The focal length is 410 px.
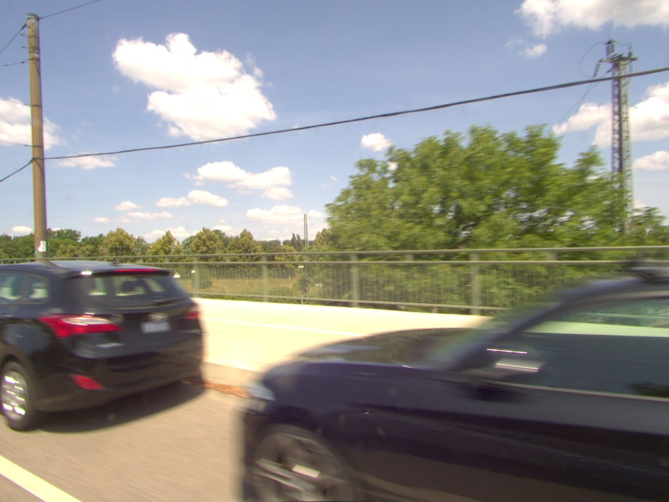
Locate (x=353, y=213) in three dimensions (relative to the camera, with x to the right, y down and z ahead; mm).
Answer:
(539, -1009, 11450)

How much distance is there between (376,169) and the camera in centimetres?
1413

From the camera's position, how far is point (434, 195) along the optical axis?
9926 millimetres

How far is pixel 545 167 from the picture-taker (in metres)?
11.7

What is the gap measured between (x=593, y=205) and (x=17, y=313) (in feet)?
46.2

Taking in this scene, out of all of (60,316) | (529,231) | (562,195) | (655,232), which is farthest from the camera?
(655,232)

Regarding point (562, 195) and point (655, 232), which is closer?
point (562, 195)

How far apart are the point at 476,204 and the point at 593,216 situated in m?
4.31

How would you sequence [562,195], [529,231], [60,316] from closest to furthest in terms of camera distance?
[60,316] → [562,195] → [529,231]

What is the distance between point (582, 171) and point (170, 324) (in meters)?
12.9

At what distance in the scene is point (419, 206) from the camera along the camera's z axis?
10.4 m

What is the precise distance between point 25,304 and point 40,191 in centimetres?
1722

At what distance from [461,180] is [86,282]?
11.2 meters

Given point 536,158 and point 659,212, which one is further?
point 659,212

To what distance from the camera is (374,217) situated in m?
10.3

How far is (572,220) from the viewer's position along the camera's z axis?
12.8 meters

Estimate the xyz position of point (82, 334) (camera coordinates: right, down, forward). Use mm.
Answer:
(-2152, 689, 3441)

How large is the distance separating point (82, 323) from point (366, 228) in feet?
24.9

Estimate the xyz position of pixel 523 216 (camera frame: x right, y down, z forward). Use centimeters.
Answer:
(607, -106, 1339)

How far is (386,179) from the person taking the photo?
13.5 m

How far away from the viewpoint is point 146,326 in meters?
3.86

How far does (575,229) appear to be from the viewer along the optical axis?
12.8 metres
